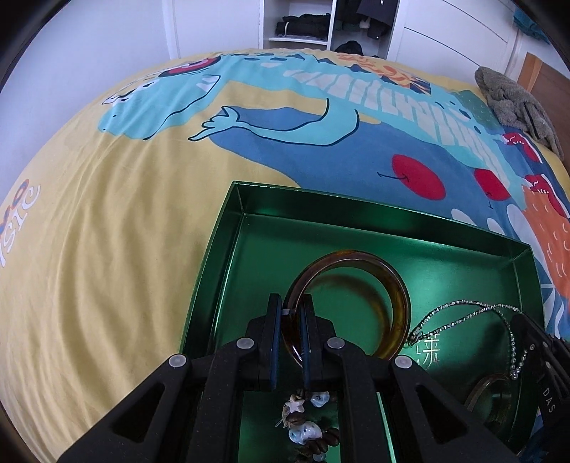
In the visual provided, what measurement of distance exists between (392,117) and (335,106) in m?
0.084

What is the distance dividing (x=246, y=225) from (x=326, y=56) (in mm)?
647

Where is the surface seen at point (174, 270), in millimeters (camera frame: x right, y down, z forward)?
(-80, 19, 136)

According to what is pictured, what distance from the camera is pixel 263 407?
99mm

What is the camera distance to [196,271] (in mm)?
137

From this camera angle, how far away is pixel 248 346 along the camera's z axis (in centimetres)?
7.1

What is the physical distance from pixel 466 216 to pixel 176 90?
0.490 meters

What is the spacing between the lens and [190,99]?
268mm

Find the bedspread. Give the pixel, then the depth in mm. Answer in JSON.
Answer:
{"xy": [107, 249], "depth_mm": 138}

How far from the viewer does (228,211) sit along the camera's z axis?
12.9cm

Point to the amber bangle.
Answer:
(388,285)

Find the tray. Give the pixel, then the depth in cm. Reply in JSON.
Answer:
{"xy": [228, 228], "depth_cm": 13.2}

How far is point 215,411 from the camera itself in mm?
41

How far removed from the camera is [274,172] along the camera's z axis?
0.589ft

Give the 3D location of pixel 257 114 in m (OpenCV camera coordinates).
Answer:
(-0.040, -0.160, 0.238)

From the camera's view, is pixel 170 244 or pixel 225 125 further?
pixel 225 125

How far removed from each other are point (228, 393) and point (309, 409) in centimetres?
7.7

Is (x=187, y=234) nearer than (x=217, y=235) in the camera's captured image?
No

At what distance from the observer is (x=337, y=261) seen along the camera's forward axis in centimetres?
12.7

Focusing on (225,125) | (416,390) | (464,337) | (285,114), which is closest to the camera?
(416,390)
